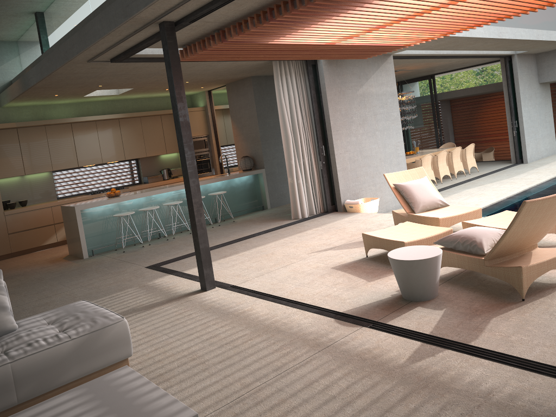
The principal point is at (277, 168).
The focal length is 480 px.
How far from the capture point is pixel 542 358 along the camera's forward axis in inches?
117

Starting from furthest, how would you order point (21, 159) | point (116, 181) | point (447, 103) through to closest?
point (447, 103) > point (116, 181) > point (21, 159)

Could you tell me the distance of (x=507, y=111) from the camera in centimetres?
1458

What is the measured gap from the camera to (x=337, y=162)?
29.6 feet

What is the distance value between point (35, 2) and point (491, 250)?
304 inches

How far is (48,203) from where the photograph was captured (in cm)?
968

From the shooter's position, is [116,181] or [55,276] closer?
[55,276]

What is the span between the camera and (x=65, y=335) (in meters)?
3.37

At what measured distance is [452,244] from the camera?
4.53m

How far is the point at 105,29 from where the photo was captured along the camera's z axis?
528 cm

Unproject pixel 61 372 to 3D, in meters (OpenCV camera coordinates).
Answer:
(-1.47, 1.38, 3.26)

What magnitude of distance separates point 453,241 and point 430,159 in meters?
8.19

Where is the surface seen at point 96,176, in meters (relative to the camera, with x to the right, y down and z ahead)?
(-4.18, 0.20, 11.05)

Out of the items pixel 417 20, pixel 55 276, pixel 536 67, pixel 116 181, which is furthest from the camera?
pixel 536 67

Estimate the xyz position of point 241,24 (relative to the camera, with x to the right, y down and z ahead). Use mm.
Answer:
(-416, -1633, 5440)

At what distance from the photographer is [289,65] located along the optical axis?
29.2ft

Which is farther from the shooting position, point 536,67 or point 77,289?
point 536,67

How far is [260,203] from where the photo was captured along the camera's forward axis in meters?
10.7

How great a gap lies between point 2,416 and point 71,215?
549 centimetres

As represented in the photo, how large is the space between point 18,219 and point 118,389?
25.2 ft

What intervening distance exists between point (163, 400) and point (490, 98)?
19.6m

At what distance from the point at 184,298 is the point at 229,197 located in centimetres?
514

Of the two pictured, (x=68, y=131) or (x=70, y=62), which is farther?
(x=68, y=131)
